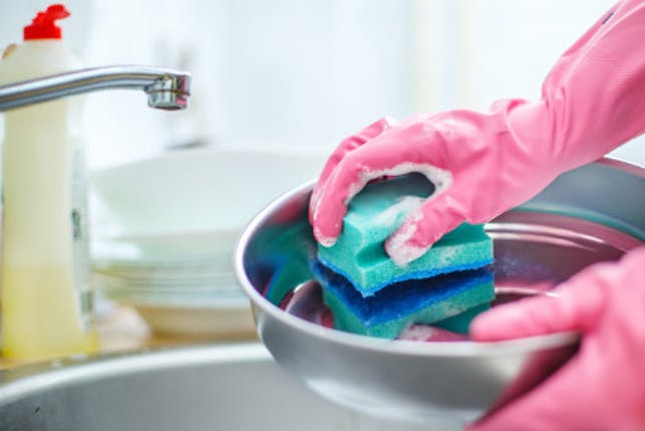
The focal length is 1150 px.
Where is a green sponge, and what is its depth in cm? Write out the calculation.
Location: (382, 222)
Edge pixels: (318, 246), (491, 242)
Apparent size = sqrt((491 - 318)**2 + (246 - 242)**2) = 173 px
Actual size ~ 10.2 cm
Distance = focal length * actual size / apparent size = 1150 * 10.2 / 173 = 67.8 cm
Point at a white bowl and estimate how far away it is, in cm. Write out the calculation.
Location: (196, 191)
Edge pixels: (93, 211), (324, 161)
Apparent size = sqrt((324 - 93)**2 + (211 - 161)**2) = 236 px
Actual size ~ 17.7 cm
Distance = focal length * actual size / apparent size = 1150 * 17.7 / 236 = 86.2 cm
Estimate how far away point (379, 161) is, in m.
0.676
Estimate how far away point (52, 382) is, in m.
0.720
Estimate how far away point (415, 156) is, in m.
0.686
